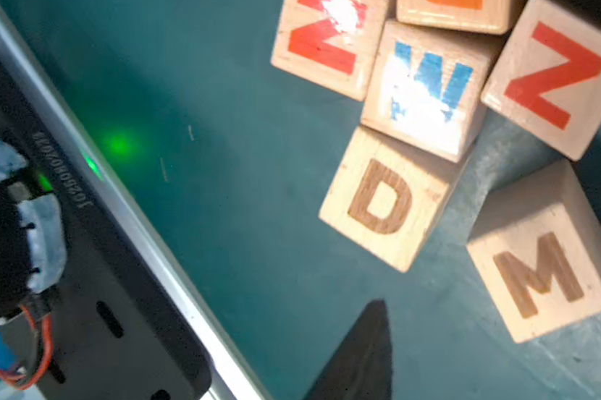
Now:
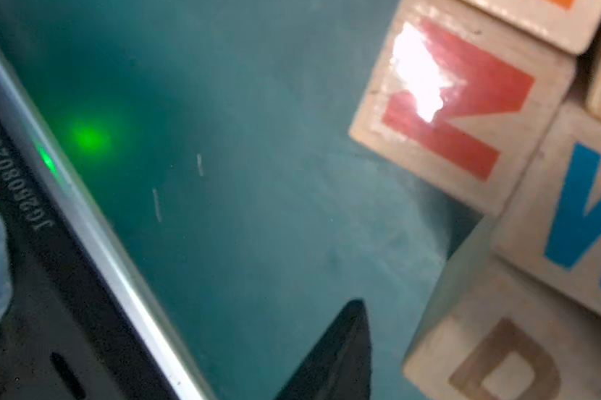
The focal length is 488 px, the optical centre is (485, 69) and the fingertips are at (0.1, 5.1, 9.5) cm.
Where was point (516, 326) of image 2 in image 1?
[378, 162]
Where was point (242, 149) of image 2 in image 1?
[218, 116]
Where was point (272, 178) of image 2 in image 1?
[241, 133]
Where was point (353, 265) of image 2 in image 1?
[303, 186]
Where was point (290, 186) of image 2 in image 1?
[252, 135]
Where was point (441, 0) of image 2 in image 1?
out of view
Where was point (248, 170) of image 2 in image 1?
[223, 131]
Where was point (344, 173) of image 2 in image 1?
[289, 119]
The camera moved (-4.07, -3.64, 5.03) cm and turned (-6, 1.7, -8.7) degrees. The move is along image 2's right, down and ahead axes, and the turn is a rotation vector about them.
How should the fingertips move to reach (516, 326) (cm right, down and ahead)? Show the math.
Match in image 1: (378, 162)
Lens distortion: small
Corrected for the turn = (378, 162) rotated by (6, -1.7, 8.7) degrees = (355, 92)
Disparity in y = 92 - 326 = -234 px
Pixels from centre = 92 - 69 = 23 px
Depth = (focal length × move down - pixels from centre × move ahead) / disparity = (488 × (-3.64) - 23 × 5.03) / (-234) = (-1776.32 - 115.69) / (-234) = -1892.01 / (-234) = 8.1 cm
Right of the camera ≈ 0.5 cm
Down from the camera ≈ 4.0 cm
Offset = (right, down, depth) - fingertips = (0.5, 4.0, 8.1) - (0.1, 5.1, 9.5) = (0.4, -1.1, -1.4) cm
If I closed now, would that point be between the fingertips? maybe
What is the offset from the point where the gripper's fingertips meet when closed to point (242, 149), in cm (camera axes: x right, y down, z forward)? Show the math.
Match in image 1: (218, 116)
Lens distortion: small
Corrected for the turn = (218, 116) rotated by (6, -1.7, 8.7) degrees = (199, 23)
Disparity in y = 23 - 149 = -126 px
Pixels from centre = 23 - 69 = -46 px
Depth = (focal length × move down - pixels from centre × move ahead) / disparity = (488 × (-3.64) - (-46) × 5.03) / (-126) = (-1776.32 - (-231.38)) / (-126) = -1544.94 / (-126) = 12.3 cm
Right of the camera = (x - centre x) × depth / focal length = (242 - 485) × 12.3 / 488 = -6.1 cm
Down from the camera = (y - centre y) × depth / focal length = (149 - 69) × 12.3 / 488 = 2.0 cm
Offset = (right, down, depth) - fingertips = (-6.1, 2.0, 12.3) - (0.1, 5.1, 9.5) = (-6.2, -3.1, 2.8) cm
If I closed now, would that point be between the fingertips? no
